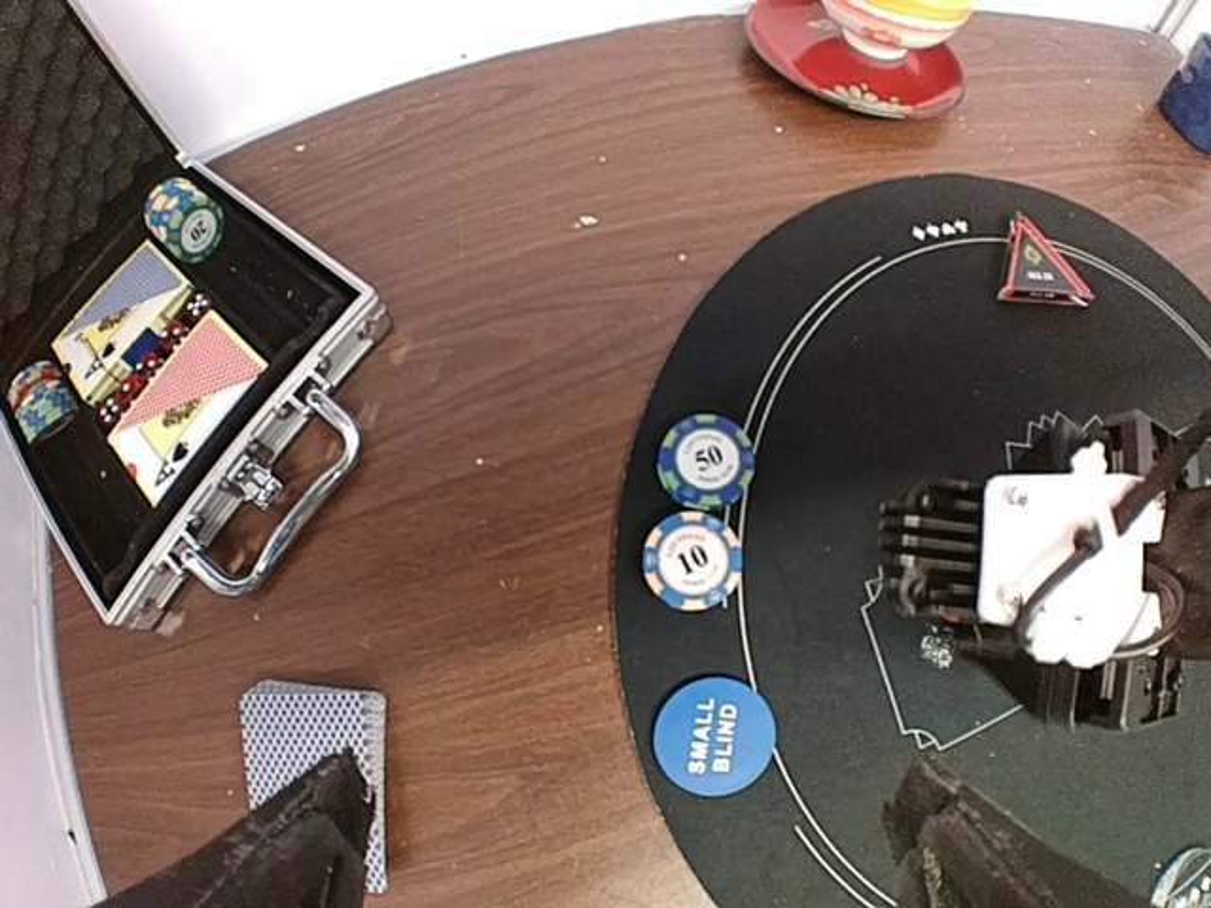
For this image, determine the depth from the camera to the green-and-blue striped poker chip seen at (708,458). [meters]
About 0.265 m
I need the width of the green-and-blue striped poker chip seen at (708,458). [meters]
About 0.040 m
